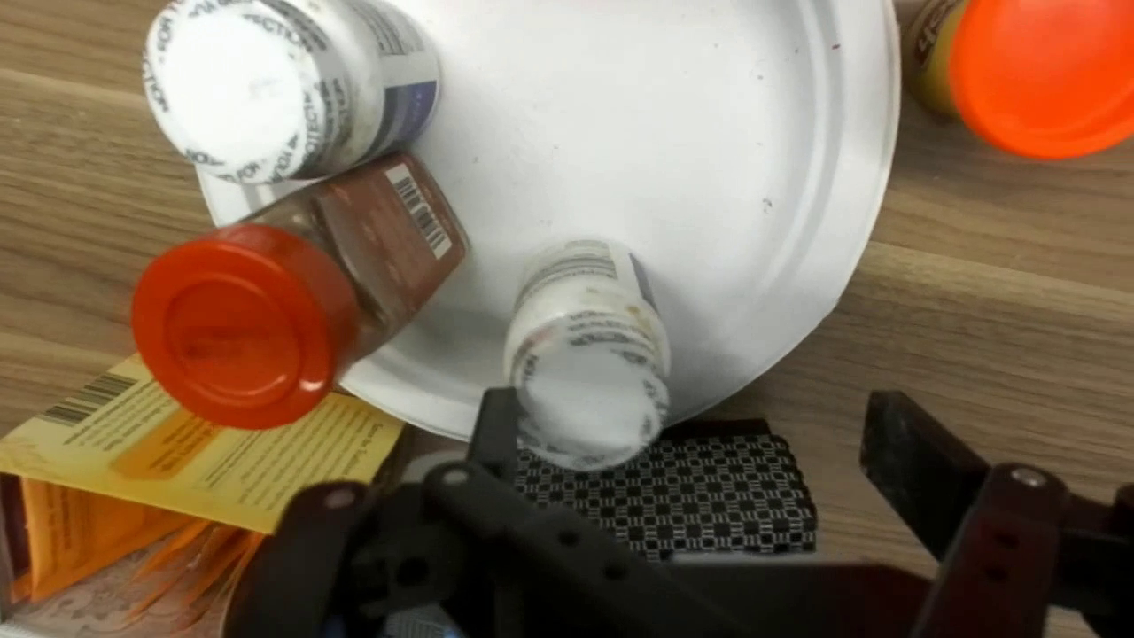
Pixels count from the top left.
A vertical line starts at the photo's centre and slides sideways. To reach a side edge without ever crossing the orange lid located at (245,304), which way should it slide, left or right? Answer: right
Is the list [the orange lid, the white pill bottle located at (585,344)] already sorted by image x from largest to smallest, with x growing rightward? Answer: no
